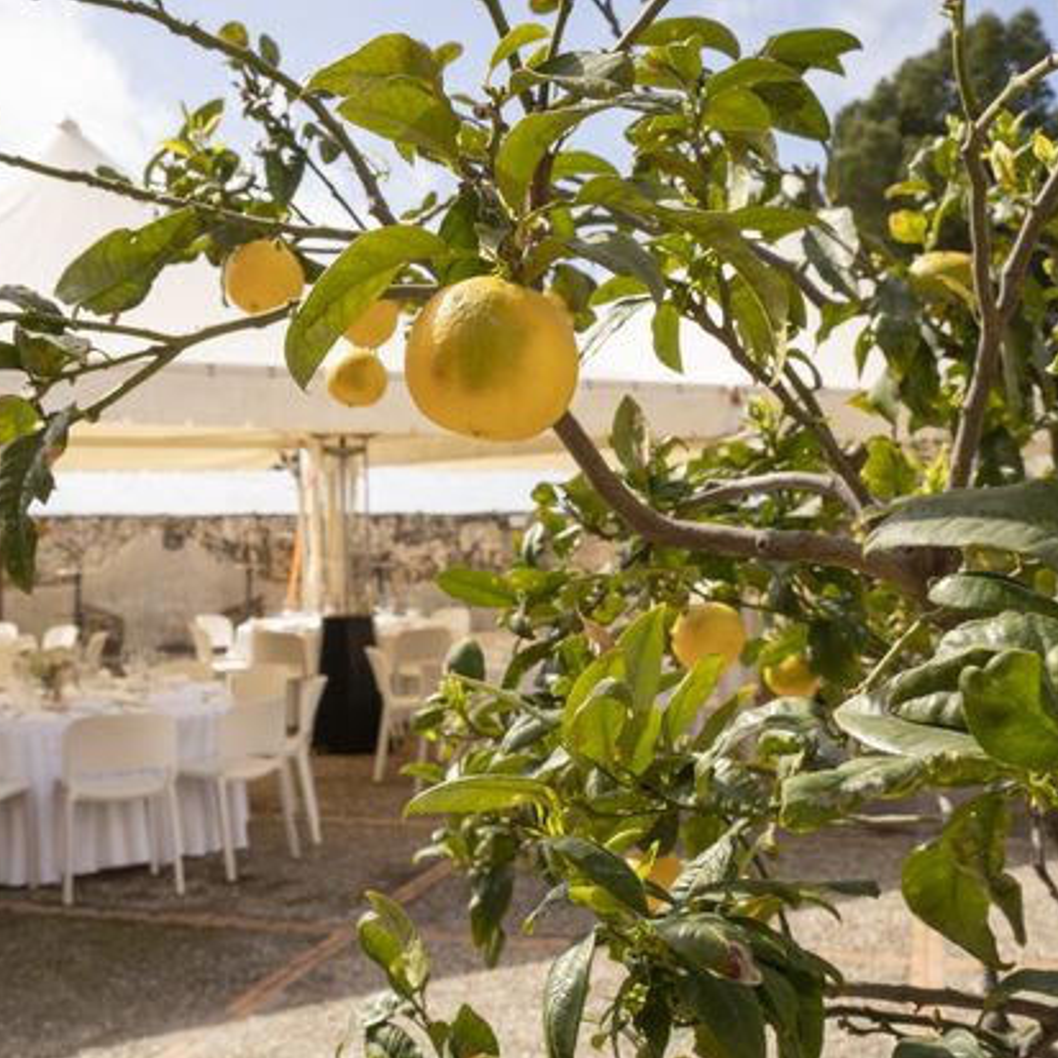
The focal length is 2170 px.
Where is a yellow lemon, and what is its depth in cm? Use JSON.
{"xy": [493, 359], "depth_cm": 92.1}
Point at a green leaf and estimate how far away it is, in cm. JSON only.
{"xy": [1041, 539], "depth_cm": 89.9}
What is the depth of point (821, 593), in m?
1.225
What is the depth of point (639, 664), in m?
1.003
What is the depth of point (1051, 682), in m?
0.886
